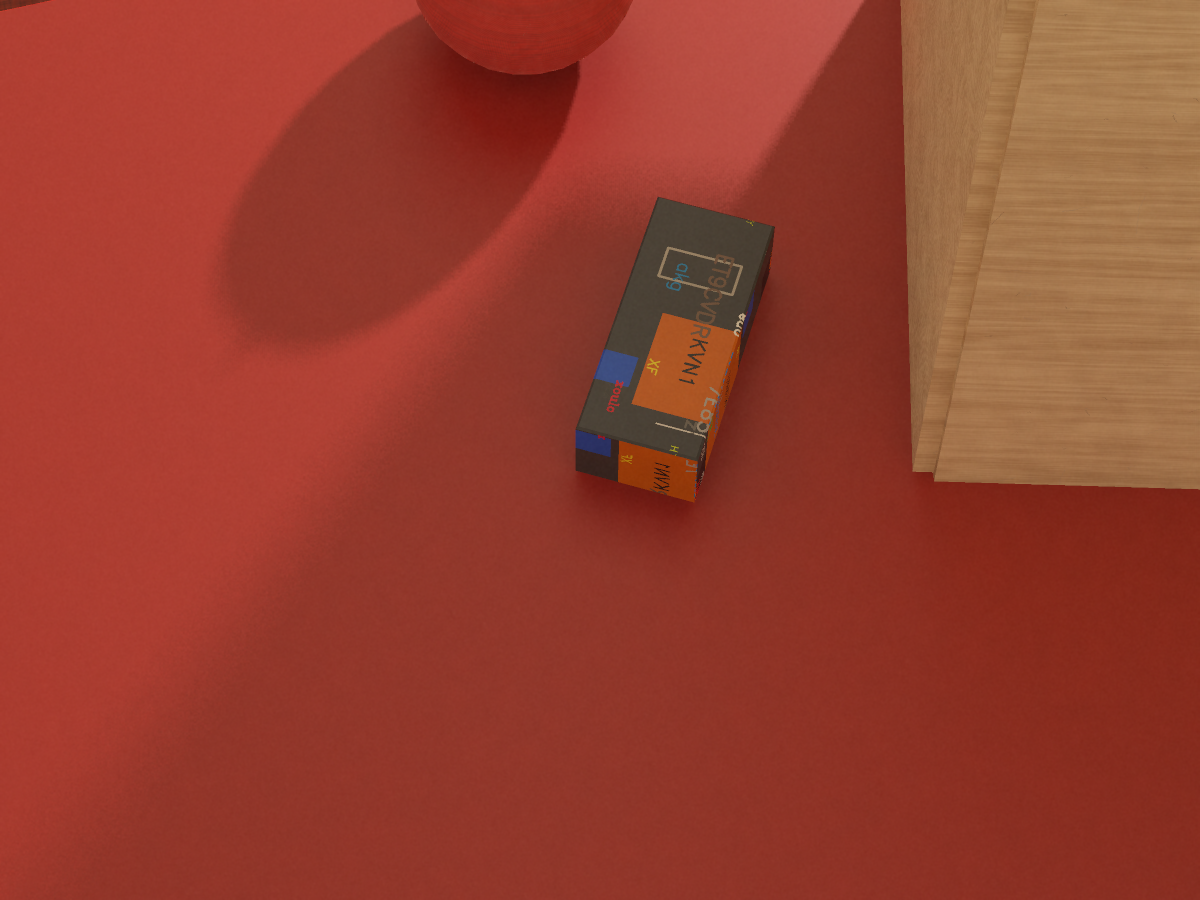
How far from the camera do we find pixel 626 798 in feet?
3.198

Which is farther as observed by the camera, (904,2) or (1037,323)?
(904,2)

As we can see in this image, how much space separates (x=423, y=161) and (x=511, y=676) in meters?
0.207

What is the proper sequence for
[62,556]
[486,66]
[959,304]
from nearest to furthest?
[959,304], [62,556], [486,66]

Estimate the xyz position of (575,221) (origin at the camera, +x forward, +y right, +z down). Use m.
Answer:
(1.084, -0.009, -0.081)

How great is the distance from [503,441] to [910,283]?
0.502 ft

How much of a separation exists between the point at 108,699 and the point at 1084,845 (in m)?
0.317

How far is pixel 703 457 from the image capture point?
1.017 metres

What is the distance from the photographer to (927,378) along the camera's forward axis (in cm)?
99.4

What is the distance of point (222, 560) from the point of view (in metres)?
1.015

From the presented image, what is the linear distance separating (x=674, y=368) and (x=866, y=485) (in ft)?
0.253

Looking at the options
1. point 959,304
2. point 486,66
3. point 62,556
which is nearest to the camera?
point 959,304

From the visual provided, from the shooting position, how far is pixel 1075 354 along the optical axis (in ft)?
3.147

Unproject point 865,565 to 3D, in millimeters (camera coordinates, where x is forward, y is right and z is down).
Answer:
(1017, 88, 38)

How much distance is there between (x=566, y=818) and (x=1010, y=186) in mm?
250

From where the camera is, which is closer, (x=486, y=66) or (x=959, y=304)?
(x=959, y=304)

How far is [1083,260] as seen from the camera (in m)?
0.913

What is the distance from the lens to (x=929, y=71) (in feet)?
3.339

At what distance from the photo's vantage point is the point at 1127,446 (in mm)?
1009

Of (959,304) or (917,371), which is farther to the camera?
(917,371)

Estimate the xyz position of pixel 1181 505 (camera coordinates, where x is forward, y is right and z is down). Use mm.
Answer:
(1030, 196, 19)

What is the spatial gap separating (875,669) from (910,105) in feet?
0.696

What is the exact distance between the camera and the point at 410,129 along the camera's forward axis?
1.102 metres
